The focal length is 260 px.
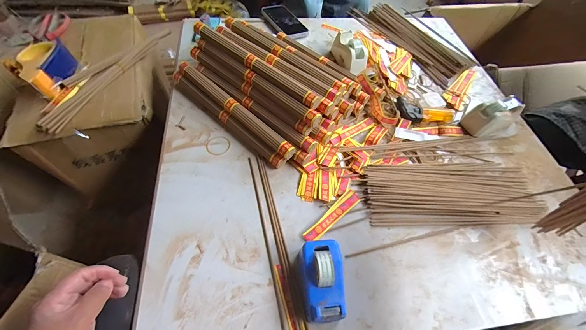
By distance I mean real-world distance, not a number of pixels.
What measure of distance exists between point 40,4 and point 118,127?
1.262 meters

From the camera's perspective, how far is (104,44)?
696 millimetres

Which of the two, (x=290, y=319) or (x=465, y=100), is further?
(x=465, y=100)

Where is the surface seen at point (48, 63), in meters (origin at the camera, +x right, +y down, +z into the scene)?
(-0.524, -0.218, 0.551)

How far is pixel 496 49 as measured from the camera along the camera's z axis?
39.45 inches

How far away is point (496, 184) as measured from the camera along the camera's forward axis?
484 millimetres

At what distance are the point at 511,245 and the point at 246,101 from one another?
1.750ft

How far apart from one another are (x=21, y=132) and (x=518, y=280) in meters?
0.941

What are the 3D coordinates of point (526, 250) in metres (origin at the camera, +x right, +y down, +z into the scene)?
(0.389, 0.142, 0.427)

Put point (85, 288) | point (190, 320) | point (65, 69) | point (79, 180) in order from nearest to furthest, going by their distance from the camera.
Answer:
point (85, 288), point (190, 320), point (65, 69), point (79, 180)

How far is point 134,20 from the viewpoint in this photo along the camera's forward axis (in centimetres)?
75.6

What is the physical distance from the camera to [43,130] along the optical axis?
1.686ft

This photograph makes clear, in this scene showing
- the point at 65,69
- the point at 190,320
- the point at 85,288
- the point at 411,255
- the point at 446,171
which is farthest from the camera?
the point at 65,69

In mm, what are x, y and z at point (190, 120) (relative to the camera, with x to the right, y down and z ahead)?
(-210, -90, 525)

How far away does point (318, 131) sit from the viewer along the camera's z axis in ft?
1.551

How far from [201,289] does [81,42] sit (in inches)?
27.62

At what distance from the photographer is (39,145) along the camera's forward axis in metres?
0.533

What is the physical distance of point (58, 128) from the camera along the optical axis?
1.700 ft

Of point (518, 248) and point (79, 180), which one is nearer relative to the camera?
point (518, 248)

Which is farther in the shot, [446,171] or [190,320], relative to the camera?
[446,171]

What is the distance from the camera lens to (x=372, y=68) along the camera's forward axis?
61.9 cm

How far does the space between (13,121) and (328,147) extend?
2.120 feet

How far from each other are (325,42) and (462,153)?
44.0 cm
